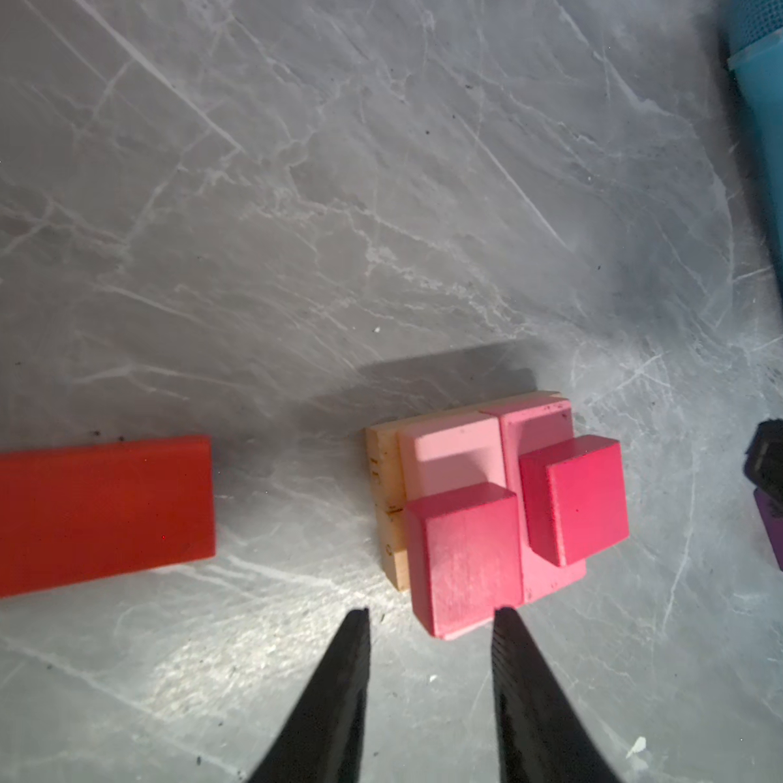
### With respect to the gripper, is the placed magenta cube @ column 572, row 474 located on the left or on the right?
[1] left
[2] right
2

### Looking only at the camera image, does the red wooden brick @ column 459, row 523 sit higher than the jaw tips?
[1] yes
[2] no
1

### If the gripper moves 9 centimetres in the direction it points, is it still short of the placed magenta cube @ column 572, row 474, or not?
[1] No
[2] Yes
1

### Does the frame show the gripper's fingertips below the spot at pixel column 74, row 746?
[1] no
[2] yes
1

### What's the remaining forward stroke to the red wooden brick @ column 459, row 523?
0.027 metres.

